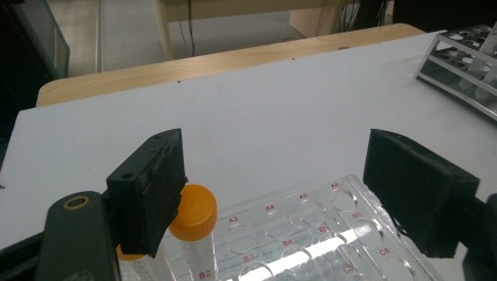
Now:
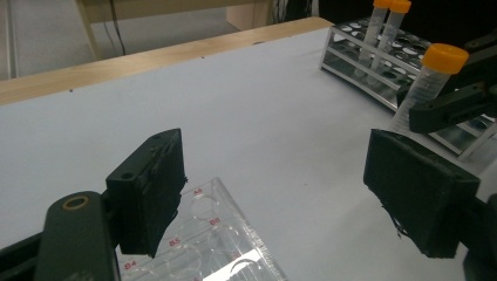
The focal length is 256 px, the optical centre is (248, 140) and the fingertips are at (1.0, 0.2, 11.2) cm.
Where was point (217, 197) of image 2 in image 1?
[354, 192]
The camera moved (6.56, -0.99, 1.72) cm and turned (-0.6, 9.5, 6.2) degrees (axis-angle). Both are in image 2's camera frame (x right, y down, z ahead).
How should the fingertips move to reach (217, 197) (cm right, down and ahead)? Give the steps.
Same point in image 1: (354, 192)
Lens distortion: small
Without the rotation = (354, 192) rotated by (0.6, -9.5, -6.2) degrees = (311, 178)
Shift in x = 311 − 217 = 94 px
Pixels from centre = 311 − 248 = 63 px
Depth = (focal length × move right − pixels from centre × move ahead) / shift = (256 × 6.56 − 63 × 1.72) / 94 = (1679.36 − 108.36) / 94 = 1571 / 94 = 16.7 cm
Right of the camera = (x − centre x) × depth / focal length = (217 − 248) × 16.7 / 256 = -2.0 cm
Down from the camera = (y − centre y) × depth / focal length = (197 − 140) × 16.7 / 256 = 3.7 cm
From the fingertips = (right, down, depth) − fingertips = (-2.0, 3.7, 16.7) − (1.0, 0.2, 11.2) = (-3.0, 3.5, 5.5) cm
Between the fingers? no
